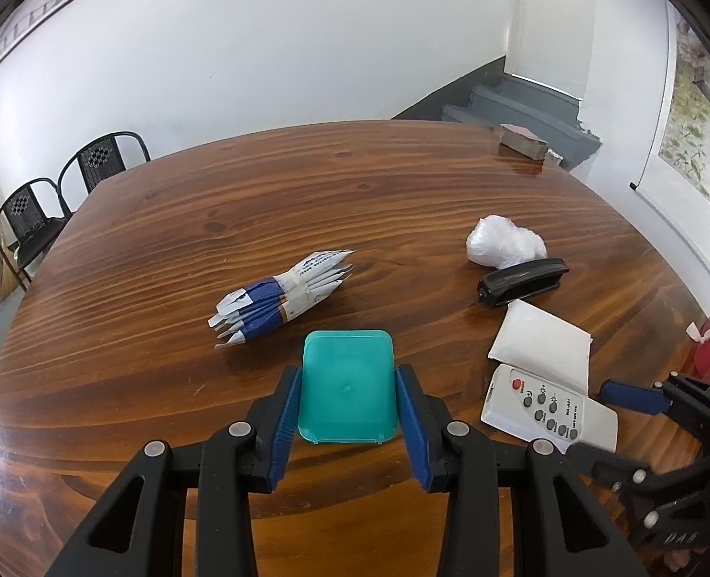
What is the direct line distance between the point at (x=349, y=119) and the point at (x=408, y=344) (mm)? No need to be exact. Reply in plain English.
=> Best guess: 1755 mm.
What distance separates the point at (x=372, y=130) from the point at (x=223, y=505) (mm)? No need to be exact. Reply in plain English.
=> Best guess: 586 mm.
From where this photo was taken, how far away is the point at (x=361, y=92) (mm)? No need to be exact. Reply in plain English.
=> The depth is 1467 mm.
What's the camera depth reading for the point at (x=349, y=119) (mm)? No need to be exact. Reply in plain English.
=> It's about 1576 mm away.
Length of the straight line joining the point at (x=446, y=197) and the point at (x=587, y=227) (mm)? No need to be exact. Reply in plain English.
=> Just about 222 mm.
Can you tell how far the point at (x=446, y=197) is from the camera (mm)? No need to be exact. Reply in plain English.
=> Estimated at 323 mm.
